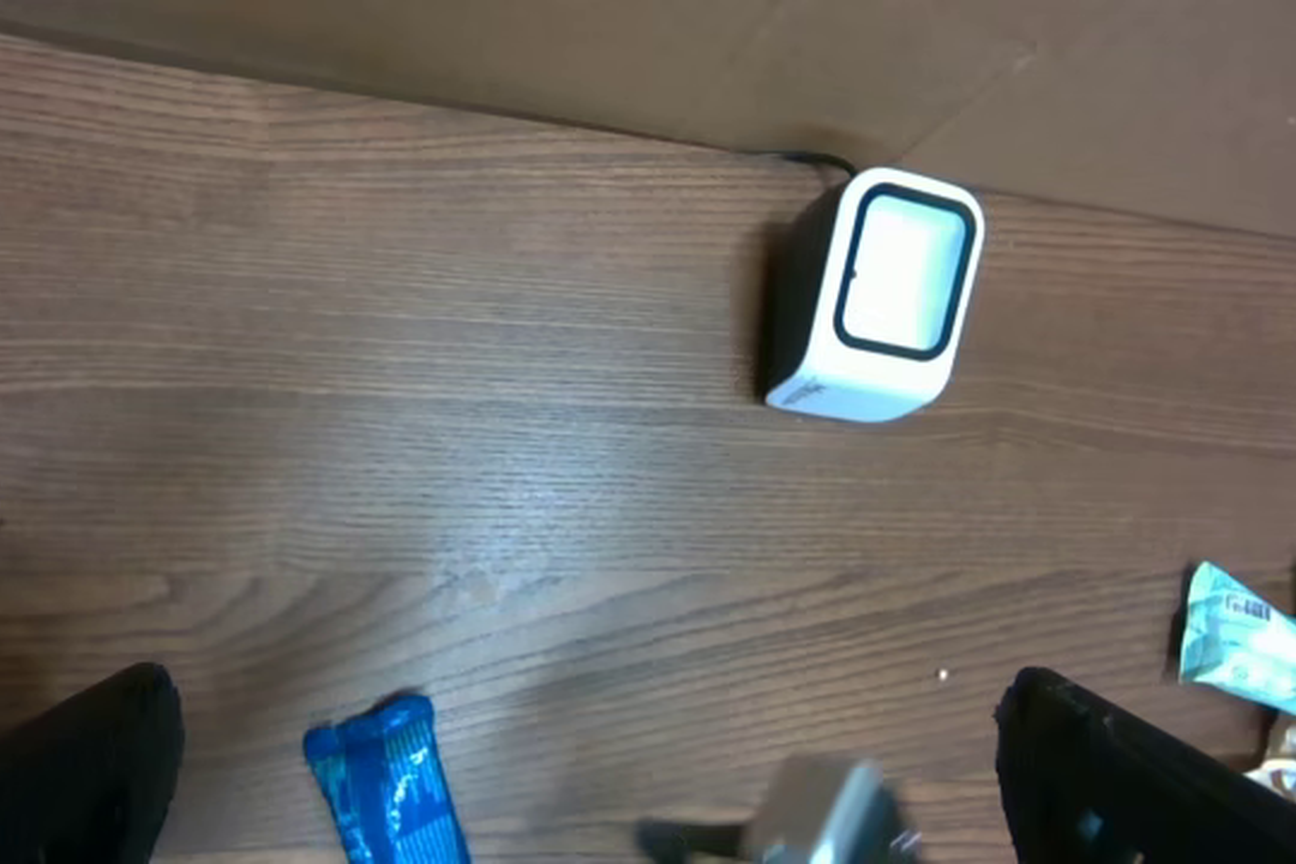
What is the distance between the camera and the scanner in centimeters? Number only.
40.3
Planning a pinch grasp: is the scanner narrower than the 29 cm finger gap? Answer yes or no.
Yes
